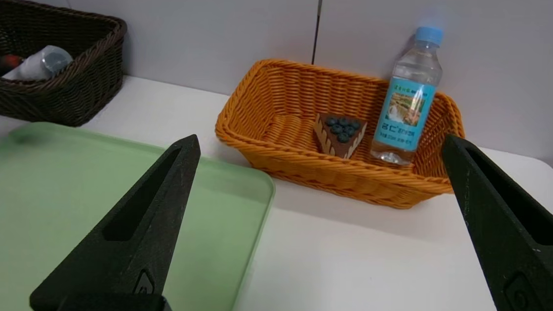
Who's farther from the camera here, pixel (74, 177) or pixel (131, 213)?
pixel (74, 177)
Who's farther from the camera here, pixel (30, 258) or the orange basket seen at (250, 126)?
the orange basket seen at (250, 126)
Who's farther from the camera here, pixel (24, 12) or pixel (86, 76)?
pixel (24, 12)
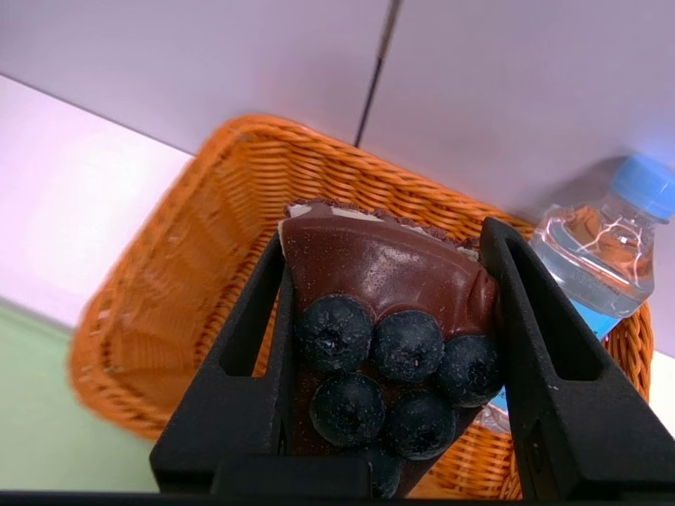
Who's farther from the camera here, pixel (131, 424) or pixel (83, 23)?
pixel (83, 23)
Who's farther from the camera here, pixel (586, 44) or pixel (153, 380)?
pixel (153, 380)
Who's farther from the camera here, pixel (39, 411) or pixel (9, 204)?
pixel (9, 204)
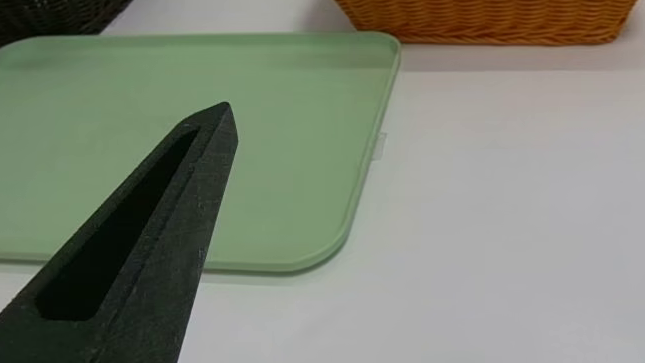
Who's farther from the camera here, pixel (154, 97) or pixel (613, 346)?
pixel (154, 97)
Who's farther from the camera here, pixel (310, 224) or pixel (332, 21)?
pixel (332, 21)
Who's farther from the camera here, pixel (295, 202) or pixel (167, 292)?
pixel (295, 202)
